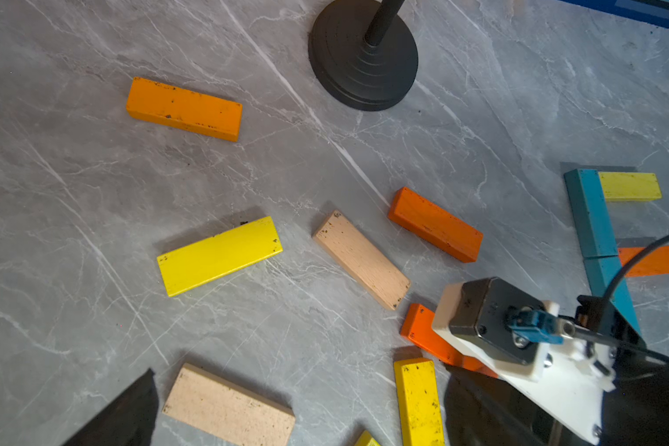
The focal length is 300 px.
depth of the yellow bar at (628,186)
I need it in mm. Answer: 335
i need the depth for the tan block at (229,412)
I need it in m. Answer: 0.205
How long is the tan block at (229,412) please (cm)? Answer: 8.8
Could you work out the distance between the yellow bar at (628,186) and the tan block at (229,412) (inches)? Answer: 18.4
